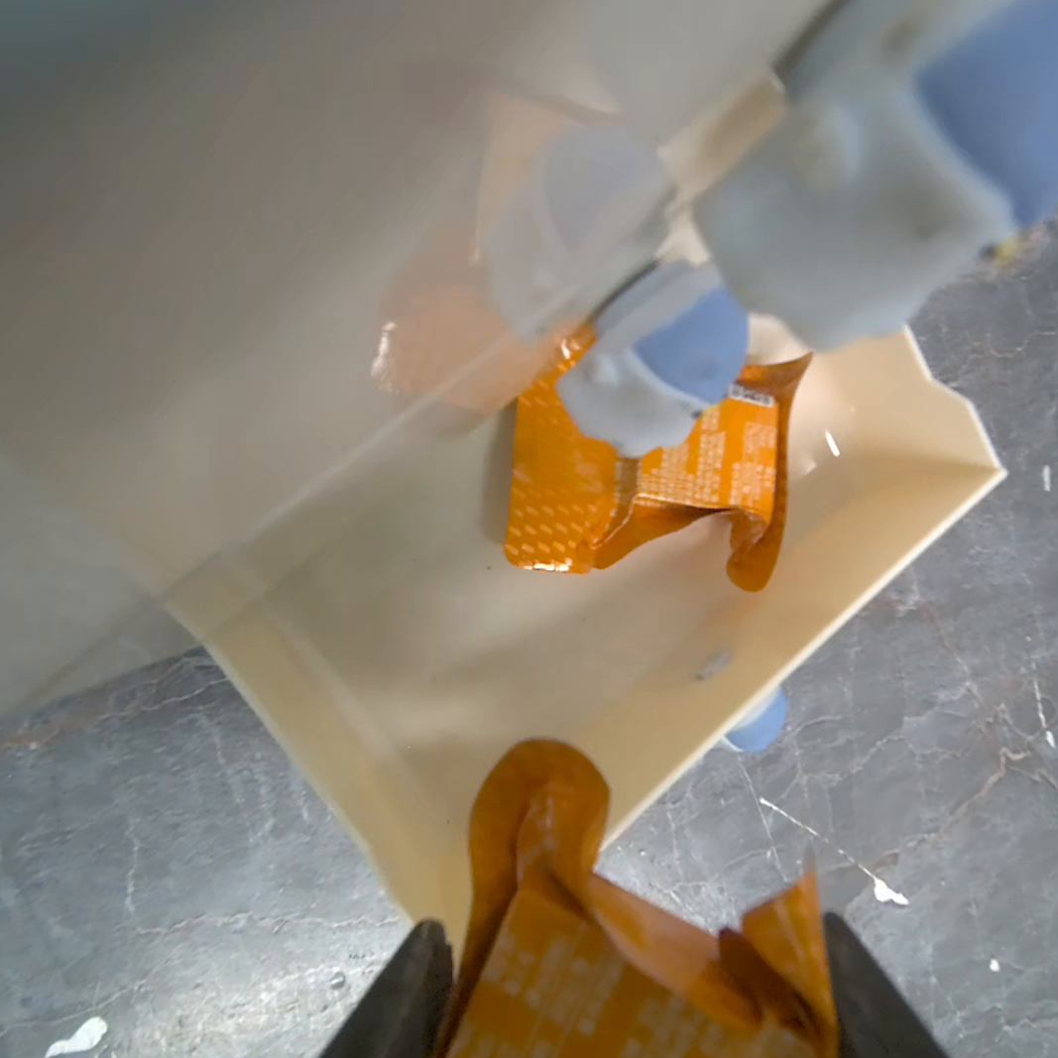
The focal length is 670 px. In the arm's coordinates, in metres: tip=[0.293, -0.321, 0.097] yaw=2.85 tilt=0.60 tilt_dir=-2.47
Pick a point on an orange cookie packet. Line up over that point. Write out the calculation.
Orange cookie packet: pixel (604, 1040)
Going straight down, the gripper lands at: (621, 944)
Gap right in the picture ~ -0.010 m
Gap up in the picture ~ 0.001 m
Picture right, in the arm's axes = (cos(yaw), sin(yaw)) = (cos(2.85), sin(2.85)) = (-0.958, 0.287)
Picture up, in the arm's axes = (-sin(yaw), cos(yaw)) = (-0.287, -0.958)
Move = gap right * picture right + gap up * picture up = -0.010 * (-0.958, 0.287) + 0.001 * (-0.287, -0.958) = (0.009, -0.004) m
Goal = tip + move = (0.293, -0.321) + (0.009, -0.004) = (0.302, -0.325) m
Length of the move = sqrt(0.009**2 + (-0.004)**2) = 0.010 m
Lined up before the move (within 0.02 m)? 0.010 < 0.02, so yes
